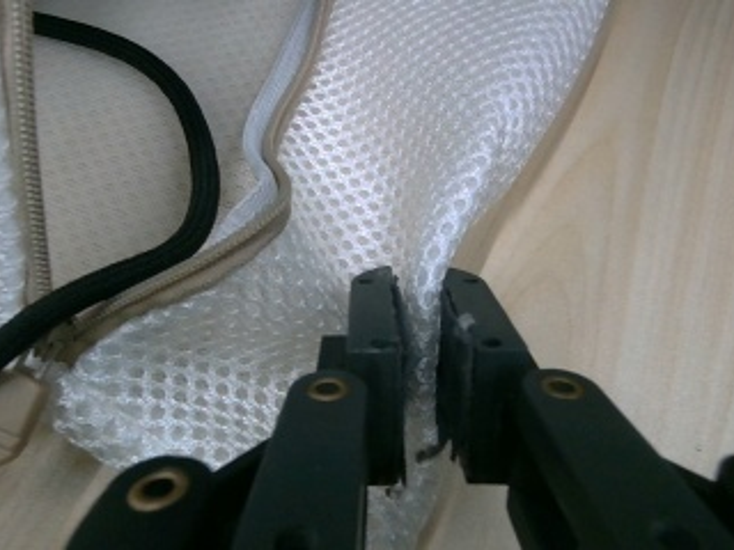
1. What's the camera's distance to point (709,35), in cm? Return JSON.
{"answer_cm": 14.0}
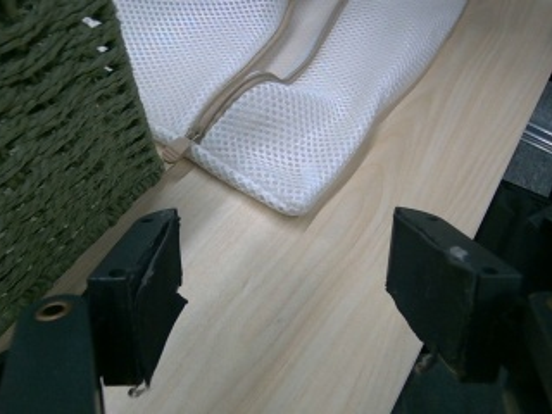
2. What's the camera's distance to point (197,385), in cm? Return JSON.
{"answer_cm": 15.4}
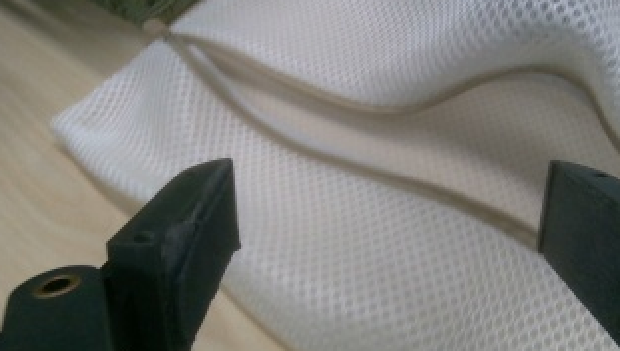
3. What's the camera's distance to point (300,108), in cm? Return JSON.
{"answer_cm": 20.5}
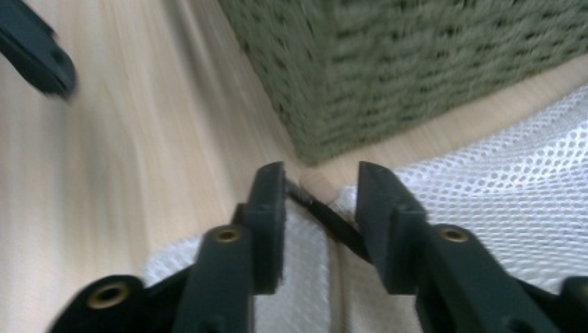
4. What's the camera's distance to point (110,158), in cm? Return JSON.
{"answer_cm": 15.2}
